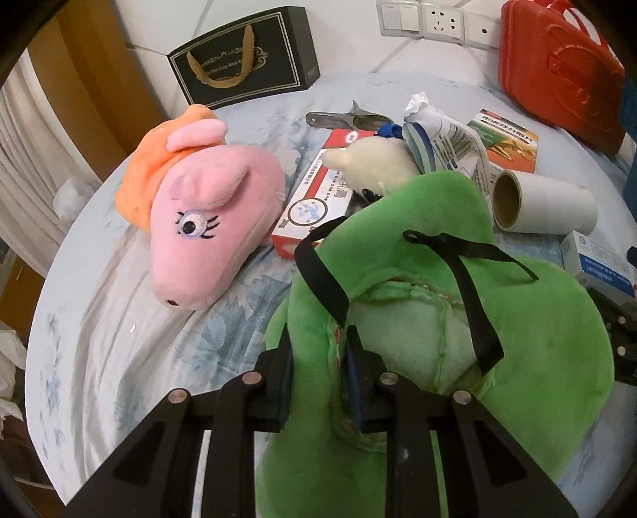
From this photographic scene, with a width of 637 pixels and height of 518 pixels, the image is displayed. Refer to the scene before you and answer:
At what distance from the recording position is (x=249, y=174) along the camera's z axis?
0.398 ft

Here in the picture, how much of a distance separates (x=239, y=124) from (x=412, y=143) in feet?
0.976

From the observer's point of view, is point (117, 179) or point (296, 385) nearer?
point (296, 385)

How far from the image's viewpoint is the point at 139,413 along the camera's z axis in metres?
0.115

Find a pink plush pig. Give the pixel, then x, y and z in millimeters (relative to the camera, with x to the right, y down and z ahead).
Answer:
(211, 223), at (-54, -23, 116)

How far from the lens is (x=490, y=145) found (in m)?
0.161

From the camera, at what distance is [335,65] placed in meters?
0.370

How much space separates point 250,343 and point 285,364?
0.054 meters

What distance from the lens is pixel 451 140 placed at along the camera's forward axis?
105 mm

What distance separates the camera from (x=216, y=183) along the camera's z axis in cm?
10.8

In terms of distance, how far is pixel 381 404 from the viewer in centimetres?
6.7

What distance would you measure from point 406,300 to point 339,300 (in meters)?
0.040

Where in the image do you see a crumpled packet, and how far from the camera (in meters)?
[442,136], 0.104 meters

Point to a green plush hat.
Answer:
(538, 319)

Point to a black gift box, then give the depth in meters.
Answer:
(243, 76), 0.324 meters

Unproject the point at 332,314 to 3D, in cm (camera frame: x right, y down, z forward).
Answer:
(0.6, 1.8, 9.6)

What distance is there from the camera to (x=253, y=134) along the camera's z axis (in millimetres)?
273

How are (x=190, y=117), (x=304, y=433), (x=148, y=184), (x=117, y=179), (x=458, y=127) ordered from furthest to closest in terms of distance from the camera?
(x=117, y=179)
(x=190, y=117)
(x=148, y=184)
(x=458, y=127)
(x=304, y=433)

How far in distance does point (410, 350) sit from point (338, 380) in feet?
0.130

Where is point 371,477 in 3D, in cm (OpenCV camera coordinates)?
(2.4, 9.1, 7.7)

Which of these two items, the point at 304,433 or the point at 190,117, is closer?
the point at 304,433
